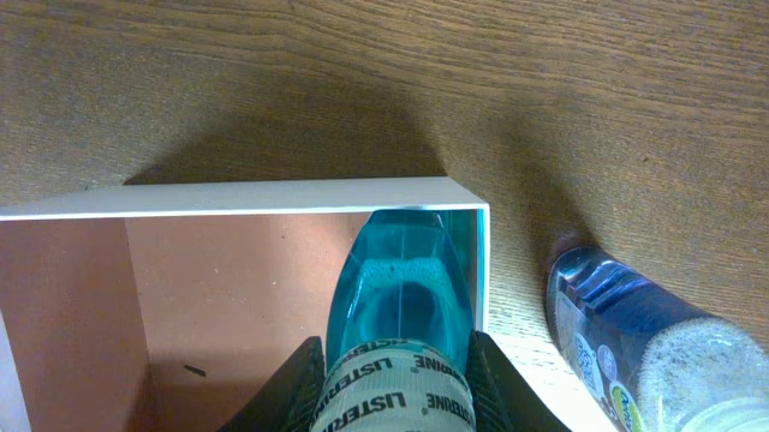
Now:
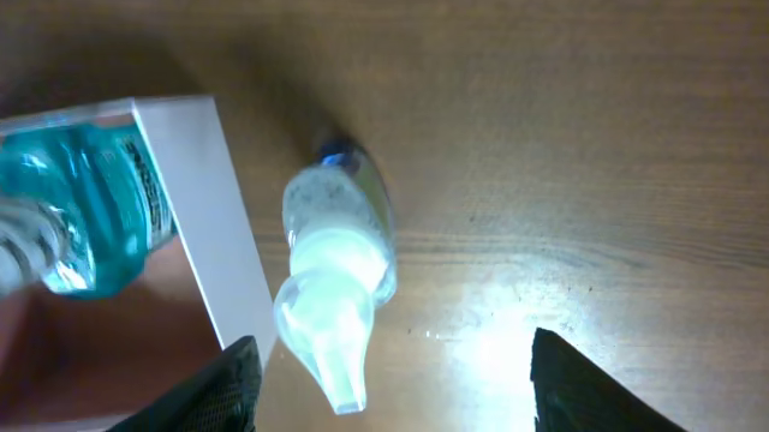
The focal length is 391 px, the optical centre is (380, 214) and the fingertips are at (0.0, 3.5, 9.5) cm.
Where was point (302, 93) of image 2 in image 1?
[556, 185]
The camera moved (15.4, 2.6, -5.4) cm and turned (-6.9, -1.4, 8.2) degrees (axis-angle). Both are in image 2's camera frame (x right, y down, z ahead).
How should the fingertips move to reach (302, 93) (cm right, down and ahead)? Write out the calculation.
In image 1: (556, 185)
Lens distortion: small
Corrected for the turn = (556, 185) rotated by (6.9, 1.4, -8.2) degrees = (562, 110)
Shift in x = 562 - 302 = 260 px
Pixels from centre = 562 - 380 = 182 px
Depth = (focal length * move right - pixels from centre * move ahead) / shift = (391 * 15.4 - 182 * (-5.4)) / 260 = (6021.4 - (-982.8)) / 260 = 7004.2 / 260 = 26.9 cm
Right of the camera = (x - centre x) * depth / focal length = (302 - 380) * 26.9 / 391 = -5.4 cm
Down from the camera = (y - centre y) * depth / focal length = (93 - 214) * 26.9 / 391 = -8.3 cm
Offset = (right, down, depth) - fingertips = (-5.4, -8.3, 26.9) - (0.0, 3.5, 9.5) = (-5.4, -11.8, 17.4) cm
Would the fingertips close on that exact spot? no
